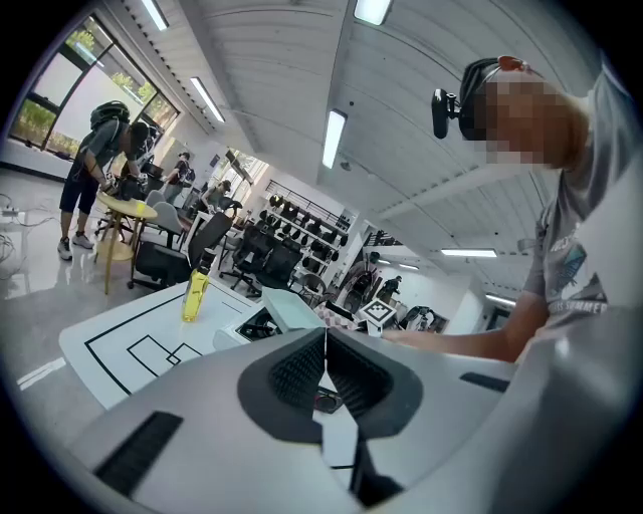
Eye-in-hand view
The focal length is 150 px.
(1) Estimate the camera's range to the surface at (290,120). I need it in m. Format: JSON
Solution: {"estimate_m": 2.090}
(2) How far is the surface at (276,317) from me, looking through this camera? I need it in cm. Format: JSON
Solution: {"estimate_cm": 38.1}
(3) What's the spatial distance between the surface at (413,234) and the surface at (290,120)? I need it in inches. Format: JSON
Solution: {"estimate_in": 151.7}
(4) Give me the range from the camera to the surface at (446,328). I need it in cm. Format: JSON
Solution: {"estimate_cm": 344.2}
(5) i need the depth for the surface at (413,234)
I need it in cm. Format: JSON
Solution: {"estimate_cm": 377.4}
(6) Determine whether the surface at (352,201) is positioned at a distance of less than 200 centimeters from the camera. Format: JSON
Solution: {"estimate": false}
